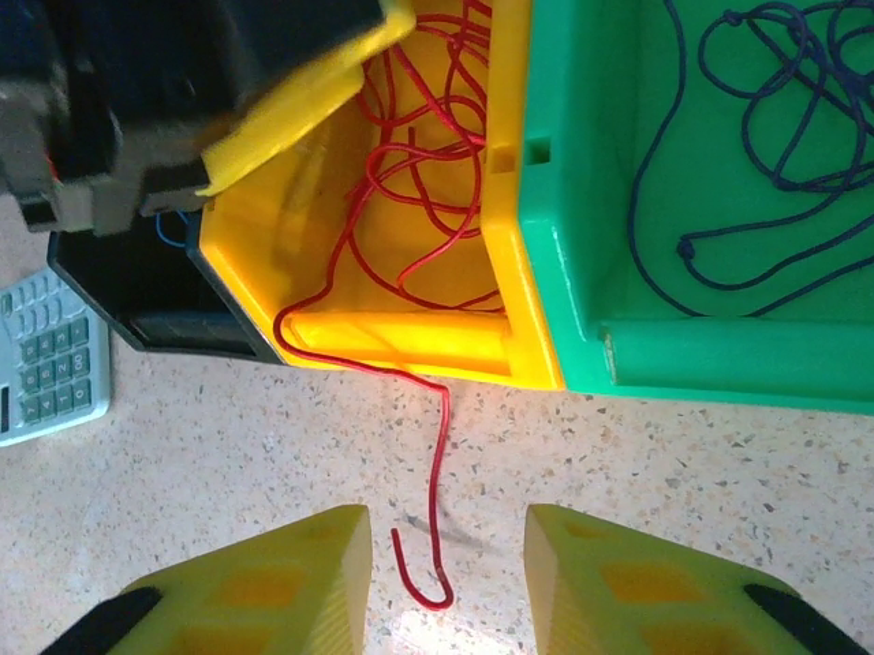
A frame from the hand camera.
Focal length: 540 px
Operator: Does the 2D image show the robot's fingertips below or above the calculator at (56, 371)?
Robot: The robot's fingertips appear below the calculator at (56, 371) in the 2D image.
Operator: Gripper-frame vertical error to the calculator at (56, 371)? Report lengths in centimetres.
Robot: Go 11.2 cm down.
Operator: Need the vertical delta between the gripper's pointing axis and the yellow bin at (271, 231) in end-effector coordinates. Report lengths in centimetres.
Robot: 1.8 cm up in the tool frame.
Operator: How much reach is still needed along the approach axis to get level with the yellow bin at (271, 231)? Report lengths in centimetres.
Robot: 12.8 cm or so.
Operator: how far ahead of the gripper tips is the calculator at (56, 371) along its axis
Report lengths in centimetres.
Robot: About 24.4 cm.
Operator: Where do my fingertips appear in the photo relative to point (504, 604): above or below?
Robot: In the photo, the fingertips are above point (504, 604).
